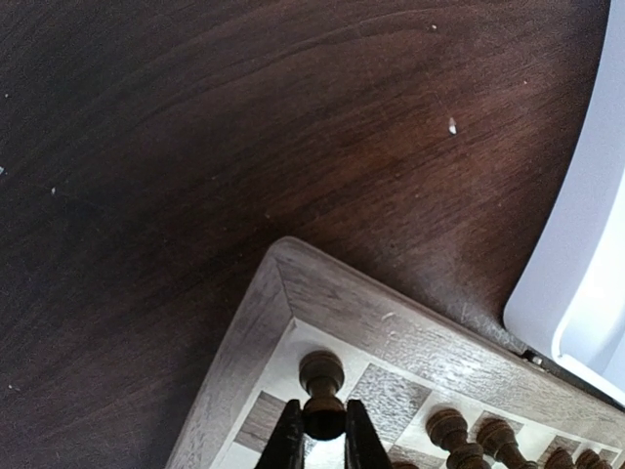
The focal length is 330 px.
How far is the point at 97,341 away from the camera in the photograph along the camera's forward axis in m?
0.138

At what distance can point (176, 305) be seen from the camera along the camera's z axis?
0.453ft

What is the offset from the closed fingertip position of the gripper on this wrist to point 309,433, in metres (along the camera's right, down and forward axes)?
(-0.005, 0.001, -0.009)

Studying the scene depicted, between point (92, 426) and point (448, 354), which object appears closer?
point (448, 354)

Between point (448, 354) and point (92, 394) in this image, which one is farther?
point (92, 394)

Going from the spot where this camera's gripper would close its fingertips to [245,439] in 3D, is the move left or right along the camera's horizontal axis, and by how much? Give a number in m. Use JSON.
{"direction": "left", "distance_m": 0.033}

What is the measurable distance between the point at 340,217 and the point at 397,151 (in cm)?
3.8

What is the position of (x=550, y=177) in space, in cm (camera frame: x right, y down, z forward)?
(11.7, -3.4, 13.8)

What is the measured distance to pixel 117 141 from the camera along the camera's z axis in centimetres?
13.1

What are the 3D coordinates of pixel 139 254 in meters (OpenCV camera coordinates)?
(-0.084, 0.005, 0.136)

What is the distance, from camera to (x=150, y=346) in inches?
5.48

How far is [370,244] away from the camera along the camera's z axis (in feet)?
0.453

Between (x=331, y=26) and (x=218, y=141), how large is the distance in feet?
0.244

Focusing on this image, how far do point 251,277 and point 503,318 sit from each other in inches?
4.73

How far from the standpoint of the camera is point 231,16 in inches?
5.02

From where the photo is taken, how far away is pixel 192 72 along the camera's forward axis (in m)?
0.130

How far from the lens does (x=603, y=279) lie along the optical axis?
14.0 centimetres

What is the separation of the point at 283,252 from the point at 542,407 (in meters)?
0.144

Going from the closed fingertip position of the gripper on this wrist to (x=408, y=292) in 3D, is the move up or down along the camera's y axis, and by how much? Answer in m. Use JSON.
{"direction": "up", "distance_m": 0.032}

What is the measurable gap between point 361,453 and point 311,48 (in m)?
0.152

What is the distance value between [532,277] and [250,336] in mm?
126

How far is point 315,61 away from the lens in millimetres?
131

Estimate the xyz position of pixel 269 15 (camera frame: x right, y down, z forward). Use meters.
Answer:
(-0.025, -0.108, 0.128)

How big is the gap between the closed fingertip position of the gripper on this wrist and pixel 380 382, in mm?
33
